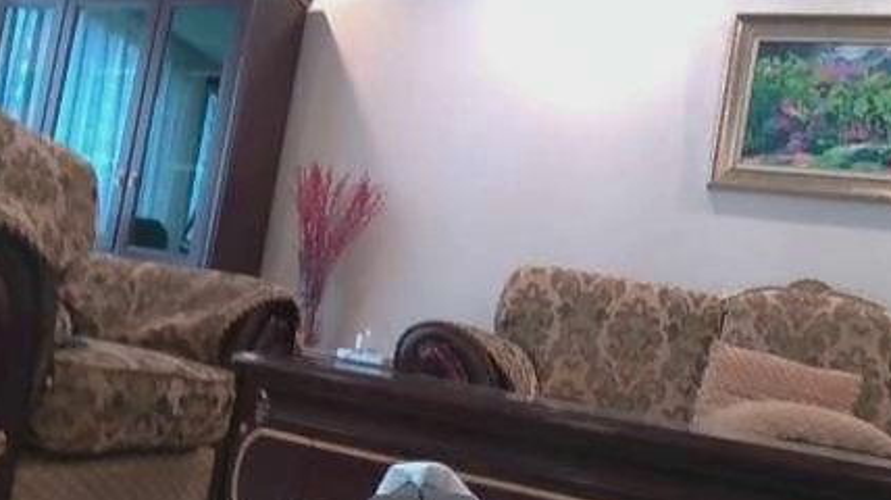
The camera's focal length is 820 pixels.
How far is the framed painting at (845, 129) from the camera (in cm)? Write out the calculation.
True span ~ 64.9 cm
Edge pixels: (840, 197), (856, 17)
Span in the image = sqrt((856 - 840)**2 + (197 - 17)**2) = 181 px
Depth = focal length * true span / span in the image = 820 * 64.9 / 181 = 294.0 cm
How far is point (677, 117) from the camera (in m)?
3.067
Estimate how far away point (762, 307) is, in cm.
266.2
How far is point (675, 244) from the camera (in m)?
3.020
